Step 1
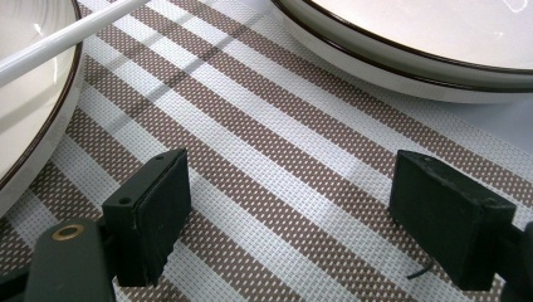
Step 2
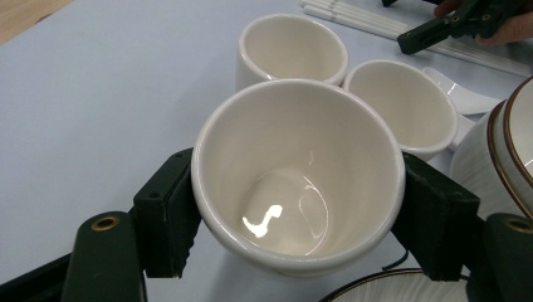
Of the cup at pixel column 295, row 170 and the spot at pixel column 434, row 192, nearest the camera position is the spot at pixel column 434, row 192.
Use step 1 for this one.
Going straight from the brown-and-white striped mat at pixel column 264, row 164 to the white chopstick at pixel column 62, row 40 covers 82 mm.
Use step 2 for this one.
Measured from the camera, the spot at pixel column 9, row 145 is 172 mm away.
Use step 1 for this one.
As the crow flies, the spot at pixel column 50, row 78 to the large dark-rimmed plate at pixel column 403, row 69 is 144 mm.
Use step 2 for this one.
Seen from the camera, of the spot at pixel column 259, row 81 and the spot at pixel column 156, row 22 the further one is the spot at pixel column 156, row 22.
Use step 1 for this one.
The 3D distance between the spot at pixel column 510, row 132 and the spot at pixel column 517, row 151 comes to 10 mm.
